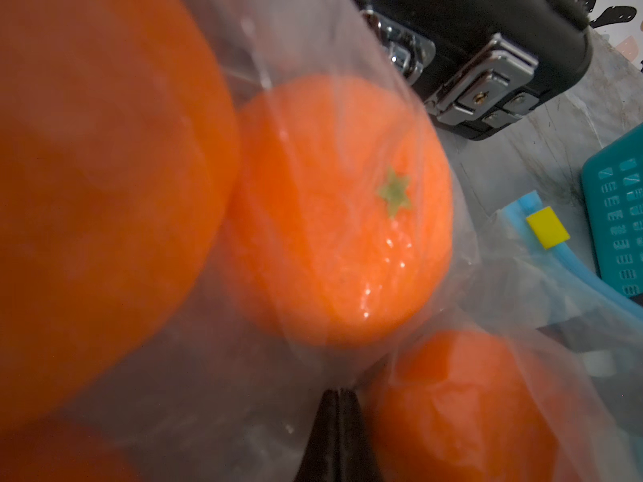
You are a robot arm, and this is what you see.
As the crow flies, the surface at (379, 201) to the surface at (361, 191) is 0.005m.
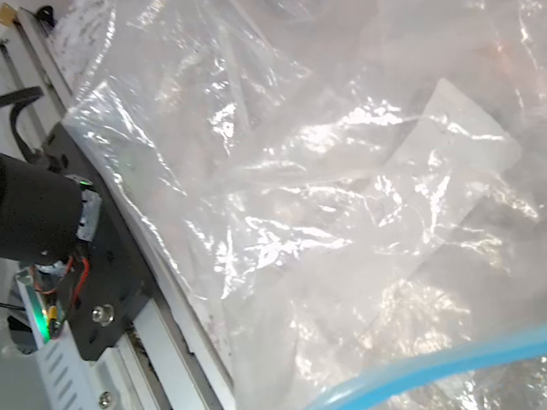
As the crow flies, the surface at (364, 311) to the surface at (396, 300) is 0.017m.
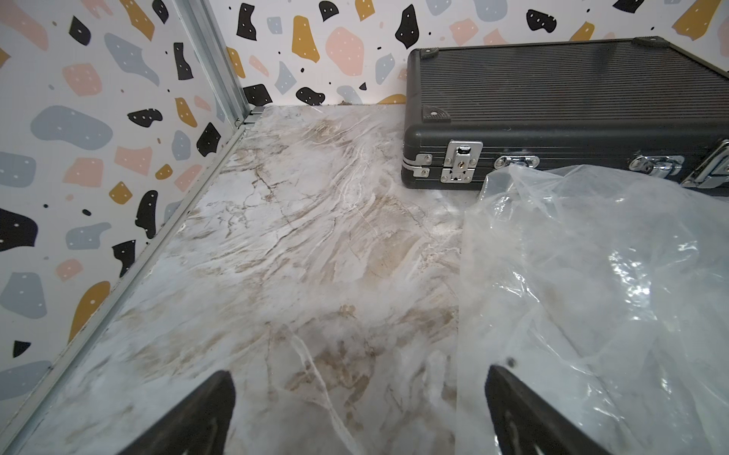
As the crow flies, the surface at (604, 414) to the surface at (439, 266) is 0.117m.
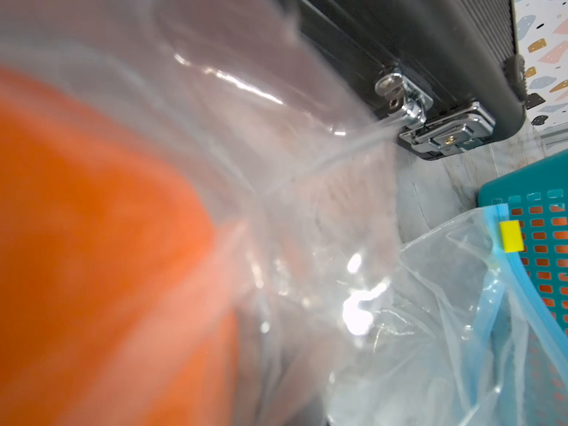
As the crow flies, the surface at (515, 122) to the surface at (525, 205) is 0.138m.
